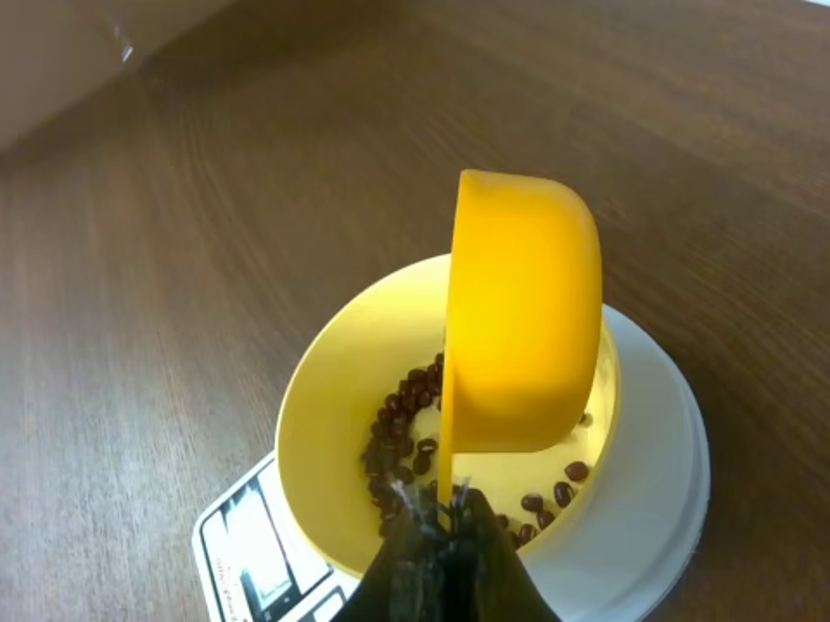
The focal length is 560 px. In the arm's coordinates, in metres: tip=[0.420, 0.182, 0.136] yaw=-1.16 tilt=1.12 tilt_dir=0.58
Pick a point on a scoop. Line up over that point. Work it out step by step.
Scoop: pixel (523, 322)
Spot straight below the gripper: below the picture
Error right in the picture ≈ 0.016 m
Error up in the picture ≈ 0.029 m
Picture right, in the arm's axes = (cos(yaw), sin(yaw)) = (cos(-1.16), sin(-1.16)) = (0.399, -0.917)
Picture up, in the arm's axes = (-sin(yaw), cos(yaw)) = (0.917, 0.399)
Move = error right * picture right + error up * picture up = 0.016 * (0.399, -0.917) + 0.029 * (0.917, 0.399) = (0.033, -0.003) m
New position = tip + move = (0.420, 0.182) + (0.033, -0.003) = (0.453, 0.179) m
Length of the move = sqrt(0.033^2 + (-0.003)^2) = 0.033 m
Already lined up (within 0.02 m)? 0.033 >= 0.02, so no
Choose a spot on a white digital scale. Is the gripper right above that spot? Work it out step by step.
White digital scale: pixel (604, 576)
Spot straight below the gripper: below the picture
Error right in the picture ≈ 0.015 m
Error up in the picture ≈ 0.013 m
Picture right, in the arm's axes = (cos(yaw), sin(yaw)) = (cos(-1.16), sin(-1.16)) = (0.399, -0.917)
Picture up, in the arm's axes = (-sin(yaw), cos(yaw)) = (0.917, 0.399)
Move = error right * picture right + error up * picture up = 0.015 * (0.399, -0.917) + 0.013 * (0.917, 0.399) = (0.018, -0.009) m
New position = tip + move = (0.420, 0.182) + (0.018, -0.009) = (0.438, 0.173) m
Length of the move = sqrt(0.018^2 + (-0.009)^2) = 0.02012 m
Lined up (within 0.02 m)? 0.02012 >= 0.02, so no
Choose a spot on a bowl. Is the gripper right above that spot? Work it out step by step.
Bowl: pixel (381, 339)
Spot straight below the gripper: below the picture
Error right in the picture ≈ -0.059 m
Error up in the picture ≈ 0.101 m
Picture right, in the arm's axes = (cos(yaw), sin(yaw)) = (cos(-1.16), sin(-1.16)) = (0.399, -0.917)
Picture up, in the arm's axes = (-sin(yaw), cos(yaw)) = (0.917, 0.399)
Move = error right * picture right + error up * picture up = -0.059 * (0.399, -0.917) + 0.101 * (0.917, 0.399) = (0.069, 0.094) m
New position = tip + move = (0.420, 0.182) + (0.069, 0.094) = (0.489, 0.276) m
Length of the move = sqrt(0.069^2 + 0.094^2) = 0.117 m
Lined up (within 0.02 m)? 0.117 >= 0.02, so no
